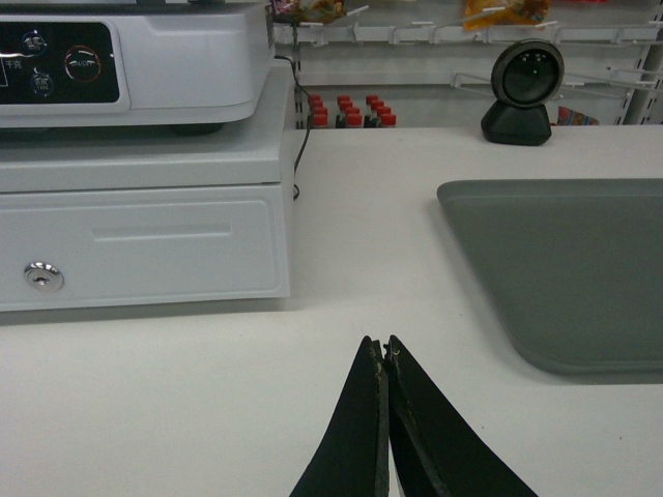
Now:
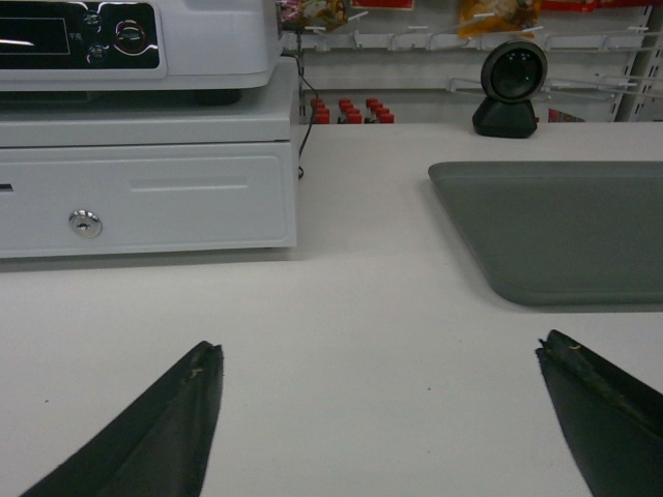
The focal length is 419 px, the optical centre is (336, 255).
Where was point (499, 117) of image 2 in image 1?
[511, 123]
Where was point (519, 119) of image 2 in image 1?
[532, 125]
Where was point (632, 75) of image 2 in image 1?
[645, 69]
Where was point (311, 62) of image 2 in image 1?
[308, 56]
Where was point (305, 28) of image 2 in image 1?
[300, 23]
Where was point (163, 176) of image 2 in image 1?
[131, 225]
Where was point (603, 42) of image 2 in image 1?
[616, 35]
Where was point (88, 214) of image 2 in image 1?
[46, 267]
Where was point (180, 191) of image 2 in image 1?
[152, 240]
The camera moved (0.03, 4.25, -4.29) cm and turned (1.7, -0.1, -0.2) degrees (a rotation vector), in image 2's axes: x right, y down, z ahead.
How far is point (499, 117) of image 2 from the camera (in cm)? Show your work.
In image 1: (511, 123)
Lens distortion: small
Without the rotation = (511, 123) rotated by (-1.7, 0.1, 0.2) degrees = (511, 137)
Shift in y = 137 − 117 = 20 px
Pixels from centre = 137 − 255 = -118 px
Depth = (focal length × move down − pixels from centre × move ahead) / shift = (419 × 4.25 − (-118) × (-4.29)) / 20 = (1780.75 − 506.22) / 20 = 1274.53 / 20 = 63.7 cm
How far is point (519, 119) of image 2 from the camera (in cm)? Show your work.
In image 1: (532, 125)
Lens distortion: small
Without the rotation = (532, 125) rotated by (-1.7, 0.1, 0.2) degrees = (532, 139)
Shift in y = 139 − 119 = 20 px
Pixels from centre = 139 − 255 = -116 px
Depth = (focal length × move down − pixels from centre × move ahead) / shift = (419 × 4.25 − (-116) × (-4.29)) / 20 = (1780.75 − 497.64) / 20 = 1283.11 / 20 = 64.2 cm
